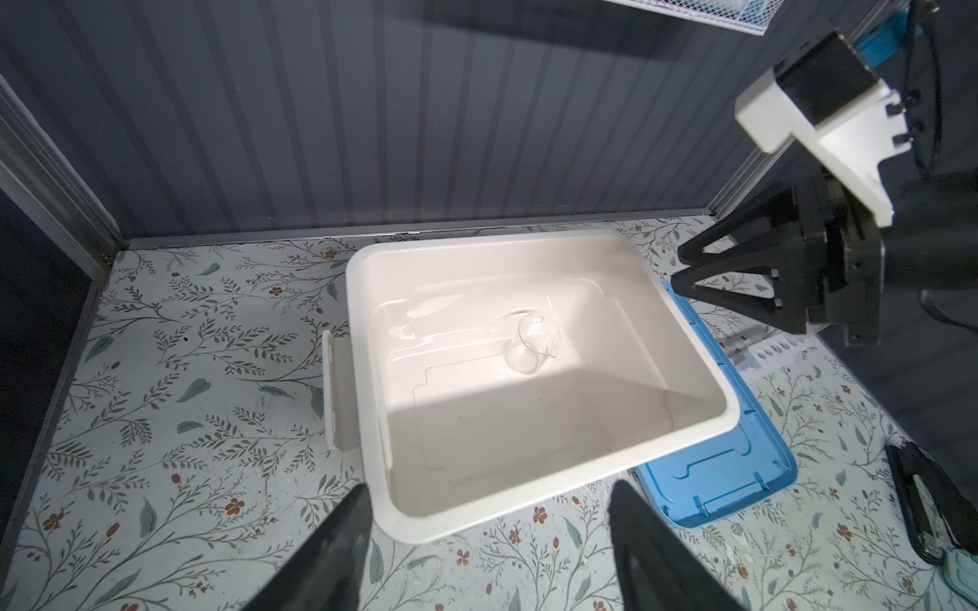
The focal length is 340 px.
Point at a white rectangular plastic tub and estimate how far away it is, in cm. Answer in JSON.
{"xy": [480, 438], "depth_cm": 41.6}
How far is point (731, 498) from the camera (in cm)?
43.7
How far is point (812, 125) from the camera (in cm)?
17.1
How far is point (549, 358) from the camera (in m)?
0.50
